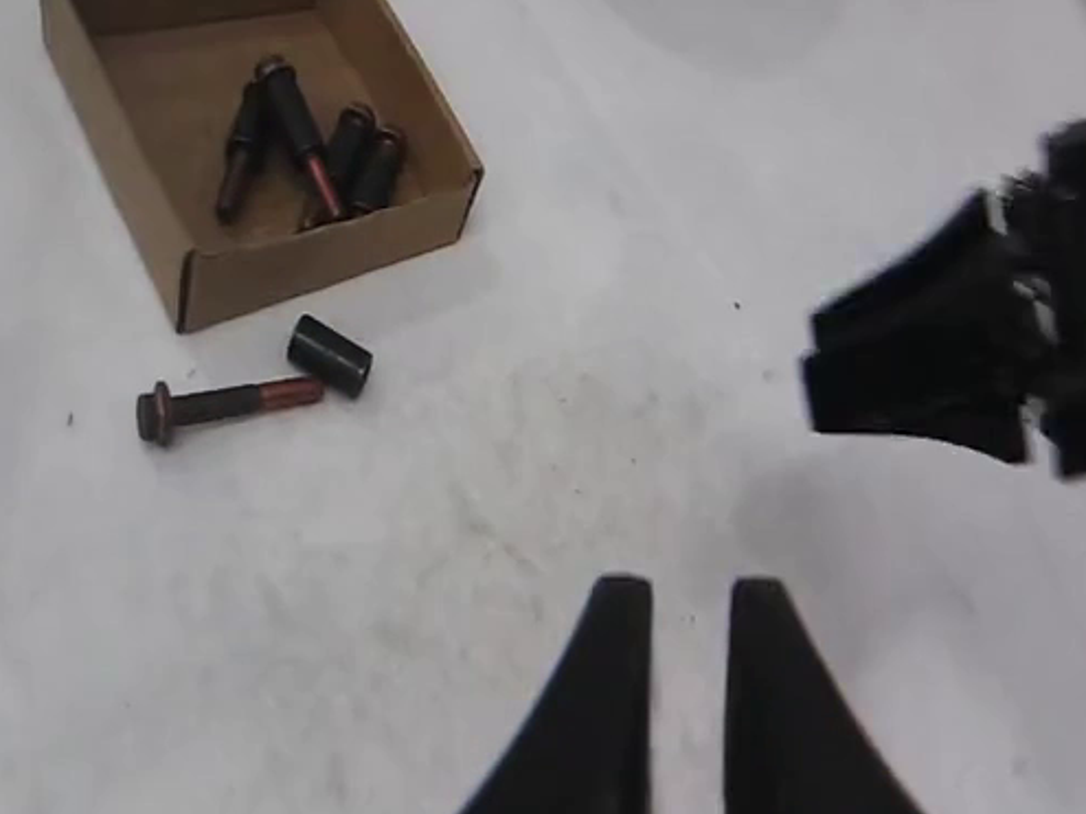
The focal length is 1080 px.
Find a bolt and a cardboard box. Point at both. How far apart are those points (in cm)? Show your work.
Bolt: at (161, 411), depth: about 37.8 cm
Cardboard box: at (156, 23), depth: about 49.6 cm
Difference across the image: about 17.8 cm
Depth difference = 49.6 - 37.8 = 11.8 cm
Straight-line distance = sqrt(difference across the image^2 + depth difference^2) = sqrt(17.8^2 + 11.8^2) = 21.4 cm
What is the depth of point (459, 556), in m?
0.404
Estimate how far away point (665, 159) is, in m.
0.595
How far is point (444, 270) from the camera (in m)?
0.484
